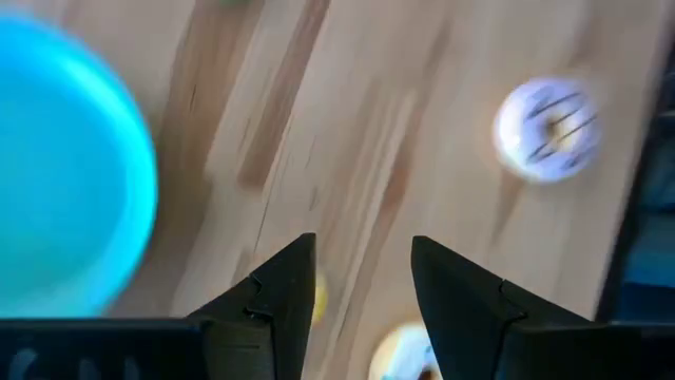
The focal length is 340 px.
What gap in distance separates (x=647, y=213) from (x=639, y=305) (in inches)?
3.52

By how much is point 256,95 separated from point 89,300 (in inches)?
6.71

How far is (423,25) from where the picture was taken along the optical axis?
27.9cm

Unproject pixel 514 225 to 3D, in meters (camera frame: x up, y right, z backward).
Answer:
(-0.029, 0.153, -0.298)

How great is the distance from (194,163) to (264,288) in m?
0.20

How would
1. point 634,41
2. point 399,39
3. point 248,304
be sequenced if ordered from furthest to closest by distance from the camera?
point 634,41 > point 399,39 > point 248,304

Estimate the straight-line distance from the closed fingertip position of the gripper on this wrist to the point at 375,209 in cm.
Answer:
16.1

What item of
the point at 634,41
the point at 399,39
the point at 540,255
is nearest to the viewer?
the point at 399,39

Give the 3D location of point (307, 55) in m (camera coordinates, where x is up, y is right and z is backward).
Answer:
(0.104, -0.025, -0.257)

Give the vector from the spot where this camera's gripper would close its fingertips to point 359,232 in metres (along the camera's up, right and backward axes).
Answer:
(-0.012, 0.005, -0.157)

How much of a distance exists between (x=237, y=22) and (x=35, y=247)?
0.652ft

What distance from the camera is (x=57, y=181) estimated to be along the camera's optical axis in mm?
216

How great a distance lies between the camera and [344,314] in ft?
0.86

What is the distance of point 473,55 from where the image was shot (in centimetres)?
29.0

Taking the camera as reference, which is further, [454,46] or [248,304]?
[454,46]

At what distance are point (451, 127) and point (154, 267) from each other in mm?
250

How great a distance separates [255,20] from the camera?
0.814 feet

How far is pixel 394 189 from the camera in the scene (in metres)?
0.27

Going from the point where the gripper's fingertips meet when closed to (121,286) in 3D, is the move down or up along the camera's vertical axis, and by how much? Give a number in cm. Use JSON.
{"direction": "down", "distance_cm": 3.9}

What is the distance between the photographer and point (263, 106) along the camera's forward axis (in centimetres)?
24.9

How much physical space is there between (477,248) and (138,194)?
0.26 m

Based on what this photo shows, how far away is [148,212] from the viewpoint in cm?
21.4

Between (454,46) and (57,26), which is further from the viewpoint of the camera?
(454,46)

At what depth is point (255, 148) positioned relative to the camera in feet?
0.81

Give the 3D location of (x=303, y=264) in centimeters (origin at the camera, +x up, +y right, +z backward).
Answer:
(-1.7, -0.9, -8.1)

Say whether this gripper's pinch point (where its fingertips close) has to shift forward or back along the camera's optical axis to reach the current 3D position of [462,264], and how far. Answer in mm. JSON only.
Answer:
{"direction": "back", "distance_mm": 26}

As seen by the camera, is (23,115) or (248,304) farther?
(23,115)
